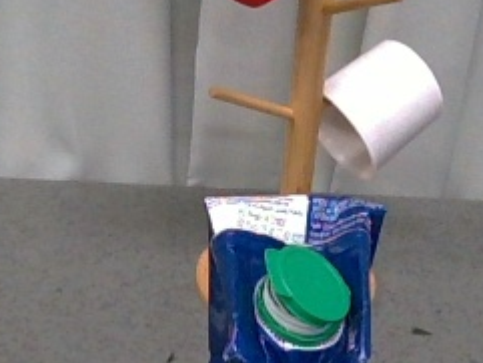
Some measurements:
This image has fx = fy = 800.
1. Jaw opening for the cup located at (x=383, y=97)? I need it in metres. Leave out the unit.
0.086
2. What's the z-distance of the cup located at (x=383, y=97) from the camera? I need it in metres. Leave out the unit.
0.502
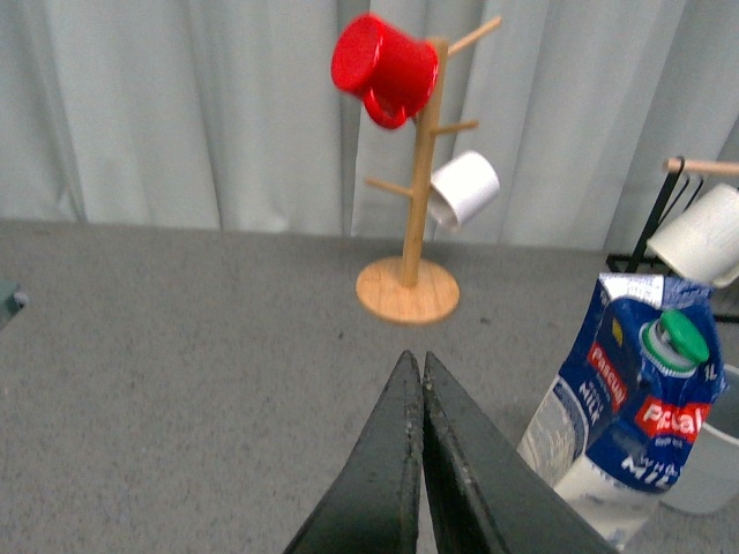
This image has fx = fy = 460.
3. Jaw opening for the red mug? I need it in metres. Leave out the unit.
0.091
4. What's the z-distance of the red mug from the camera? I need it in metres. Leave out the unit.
0.375
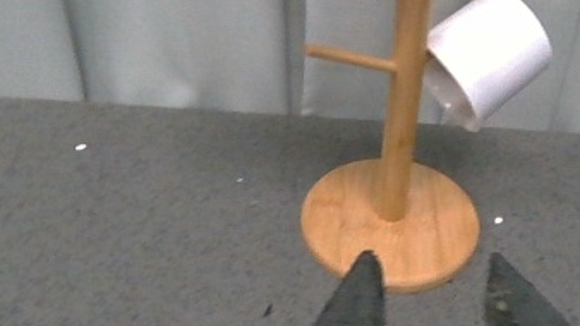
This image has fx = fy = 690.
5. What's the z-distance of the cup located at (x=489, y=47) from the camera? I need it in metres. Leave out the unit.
0.417
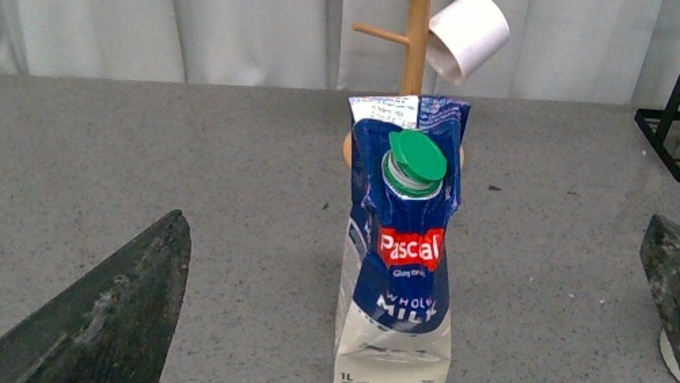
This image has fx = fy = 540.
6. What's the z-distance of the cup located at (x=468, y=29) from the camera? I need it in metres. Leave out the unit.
0.504
